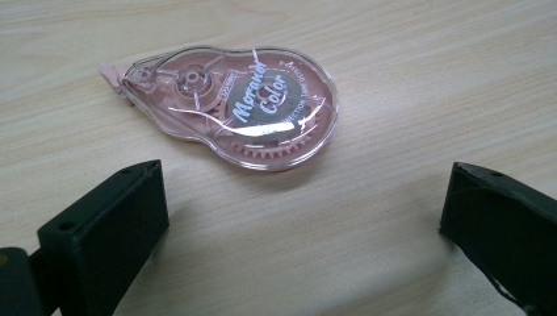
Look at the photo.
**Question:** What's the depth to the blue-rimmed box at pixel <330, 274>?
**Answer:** I can't find the blue-rimmed box in this picture.

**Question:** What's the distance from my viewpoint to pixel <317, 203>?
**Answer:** Roughly 9.9 cm

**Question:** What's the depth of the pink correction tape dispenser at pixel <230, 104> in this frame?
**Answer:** Roughly 10.2 cm

